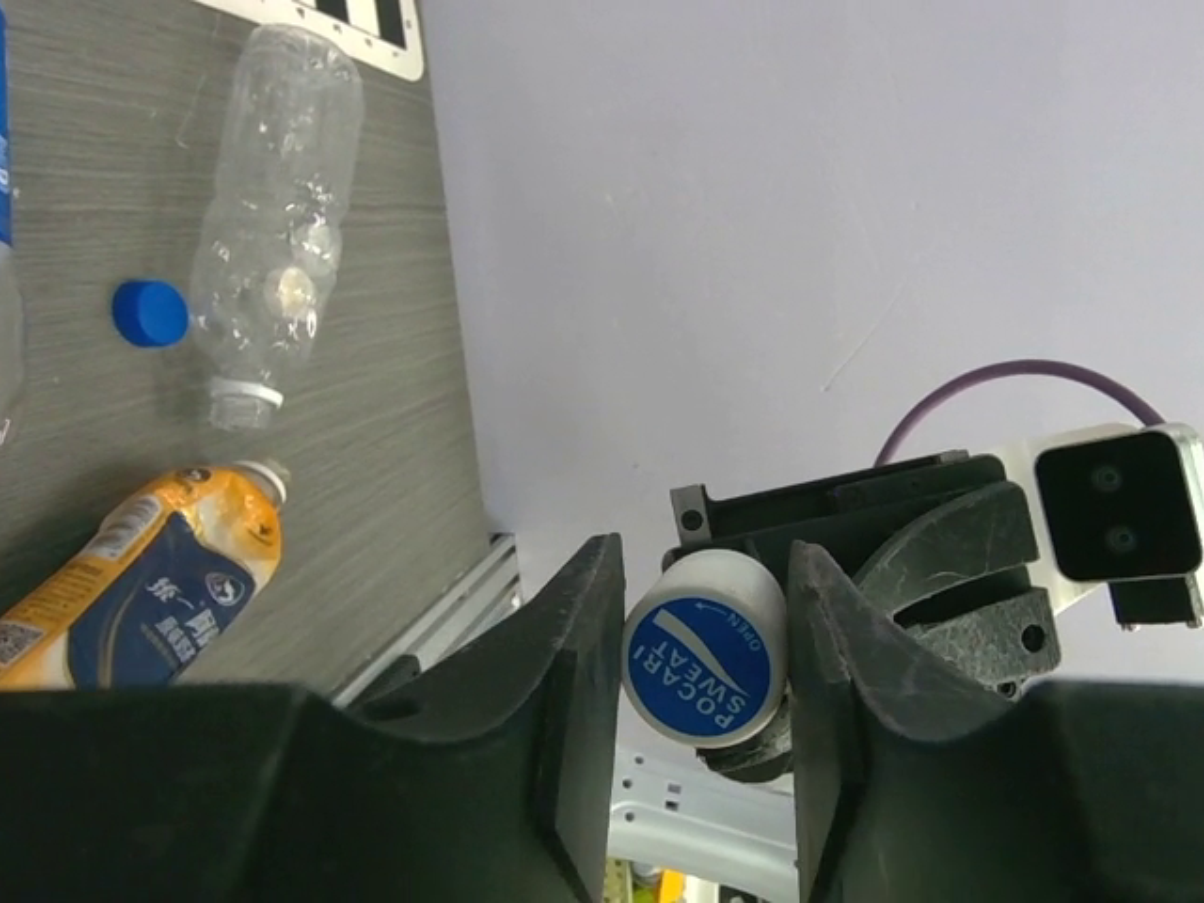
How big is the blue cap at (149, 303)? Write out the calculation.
True span ≈ 3.0 cm
Endpoints: (149, 279), (149, 347)
Span in pixels = 347 - 279 = 68 px
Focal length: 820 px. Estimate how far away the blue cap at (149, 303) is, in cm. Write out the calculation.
Distance from the camera = focal length · true span / span in pixels = 820 · 3.0 / 68 = 36.2 cm
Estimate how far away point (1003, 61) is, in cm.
61.9
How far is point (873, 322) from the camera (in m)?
0.683
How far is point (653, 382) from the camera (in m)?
0.719
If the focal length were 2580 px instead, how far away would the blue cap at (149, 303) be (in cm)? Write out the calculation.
Distance from the camera = focal length · true span / span in pixels = 2580 · 3.0 / 68 = 113.8 cm
